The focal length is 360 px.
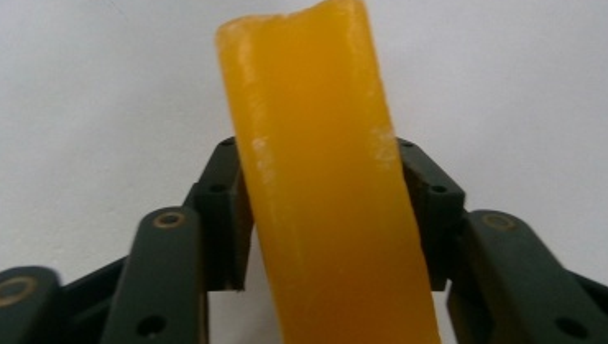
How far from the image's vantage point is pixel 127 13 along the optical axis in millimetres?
132

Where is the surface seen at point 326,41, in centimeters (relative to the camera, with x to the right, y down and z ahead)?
(0.5, -2.7, 7.5)

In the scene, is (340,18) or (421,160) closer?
(340,18)

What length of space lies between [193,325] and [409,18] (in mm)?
131

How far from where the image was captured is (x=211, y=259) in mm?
85

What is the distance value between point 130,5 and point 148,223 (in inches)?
3.90

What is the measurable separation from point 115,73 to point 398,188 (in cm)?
11.4

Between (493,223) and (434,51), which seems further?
(434,51)

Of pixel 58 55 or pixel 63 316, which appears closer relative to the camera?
pixel 63 316

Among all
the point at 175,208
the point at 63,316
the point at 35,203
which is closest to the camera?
the point at 63,316

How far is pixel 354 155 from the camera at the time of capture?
0.075 m

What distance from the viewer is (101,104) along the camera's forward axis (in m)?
0.131

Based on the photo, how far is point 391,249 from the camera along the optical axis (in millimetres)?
76

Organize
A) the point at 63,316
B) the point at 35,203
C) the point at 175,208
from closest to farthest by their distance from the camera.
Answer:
the point at 63,316 → the point at 175,208 → the point at 35,203

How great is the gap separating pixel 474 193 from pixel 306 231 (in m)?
0.089

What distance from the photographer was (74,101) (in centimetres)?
13.1

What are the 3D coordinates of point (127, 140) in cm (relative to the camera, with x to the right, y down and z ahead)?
(-6.6, -1.2, 13.1)

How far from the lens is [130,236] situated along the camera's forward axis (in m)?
0.131

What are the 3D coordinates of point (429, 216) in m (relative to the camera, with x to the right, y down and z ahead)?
(0.028, 0.010, 0.081)

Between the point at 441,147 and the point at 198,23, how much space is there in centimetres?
10.3

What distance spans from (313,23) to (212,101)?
2.68 inches

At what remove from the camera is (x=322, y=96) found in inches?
2.95

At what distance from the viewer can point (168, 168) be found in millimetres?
132
